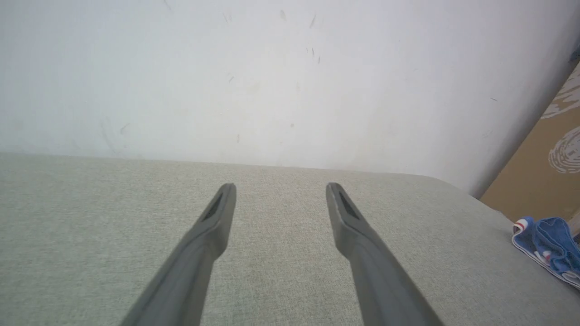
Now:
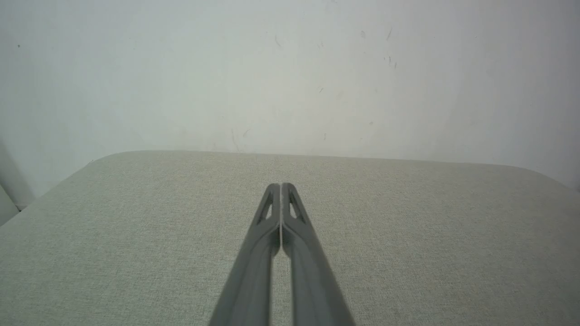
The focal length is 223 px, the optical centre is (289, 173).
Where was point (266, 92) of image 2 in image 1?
[152, 71]
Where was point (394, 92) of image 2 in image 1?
[317, 91]
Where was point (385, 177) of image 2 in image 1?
[304, 196]
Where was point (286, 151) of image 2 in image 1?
[186, 155]
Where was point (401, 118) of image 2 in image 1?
[325, 122]
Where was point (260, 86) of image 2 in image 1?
[142, 63]
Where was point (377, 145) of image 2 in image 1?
[298, 150]
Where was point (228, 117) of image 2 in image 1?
[94, 104]
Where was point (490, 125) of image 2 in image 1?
[406, 135]
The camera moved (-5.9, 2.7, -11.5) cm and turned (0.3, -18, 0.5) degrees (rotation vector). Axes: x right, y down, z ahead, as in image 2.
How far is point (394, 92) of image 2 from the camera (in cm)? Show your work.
Match in image 1: (317, 91)
Lens distortion: small
With the camera's turn undone = (317, 91) rotated by (-0.3, 18, -0.5) degrees = (393, 84)
Disparity in y = 84 - 92 = -8 px, too small to triangulate
Depth by eye ~ 58.8 cm
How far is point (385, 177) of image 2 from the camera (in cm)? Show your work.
Match in image 1: (304, 196)
Lens distortion: small
With the camera's turn undone = (304, 196) rotated by (-0.3, 18, -0.5) degrees = (379, 198)
Disparity in y = 198 - 177 = 21 px
Pixels from centre = 198 - 173 = 25 px
Depth = (focal length * move down - pixels from centre * move ahead) / disparity = (223 * 2.7 - 25 * (-11.5)) / 21 = (602.1 - (-287.5)) / 21 = 889.6 / 21 = 42.4 cm
